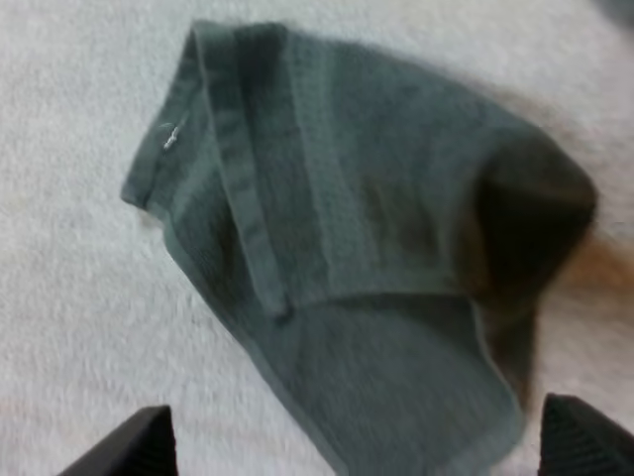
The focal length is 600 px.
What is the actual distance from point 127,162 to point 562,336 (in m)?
0.265

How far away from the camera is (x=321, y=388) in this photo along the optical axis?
33.2cm

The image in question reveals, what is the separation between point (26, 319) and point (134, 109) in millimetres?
156

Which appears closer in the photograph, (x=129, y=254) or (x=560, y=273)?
(x=560, y=273)

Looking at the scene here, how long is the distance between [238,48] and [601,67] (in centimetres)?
18.5

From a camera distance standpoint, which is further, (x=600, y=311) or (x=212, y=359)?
(x=212, y=359)

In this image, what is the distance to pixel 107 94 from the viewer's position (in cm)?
37.4

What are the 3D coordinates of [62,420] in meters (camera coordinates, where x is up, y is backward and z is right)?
(-0.112, -0.391, -0.168)

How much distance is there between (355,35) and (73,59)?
0.182 metres

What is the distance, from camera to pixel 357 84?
297mm

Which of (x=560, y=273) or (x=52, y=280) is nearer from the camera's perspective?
(x=560, y=273)

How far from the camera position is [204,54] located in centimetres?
33.7

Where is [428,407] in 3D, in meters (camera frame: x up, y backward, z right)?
(-0.082, -0.312, 0.054)

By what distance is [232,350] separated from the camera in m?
0.352

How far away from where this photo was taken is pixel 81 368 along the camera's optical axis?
15.16 inches

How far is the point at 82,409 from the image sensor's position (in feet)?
1.267

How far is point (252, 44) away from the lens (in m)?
0.330

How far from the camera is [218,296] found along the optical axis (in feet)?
1.136

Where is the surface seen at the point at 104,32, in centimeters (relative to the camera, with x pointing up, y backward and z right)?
(13.2, -37.3, -13.4)

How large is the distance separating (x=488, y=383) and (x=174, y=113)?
23.0cm
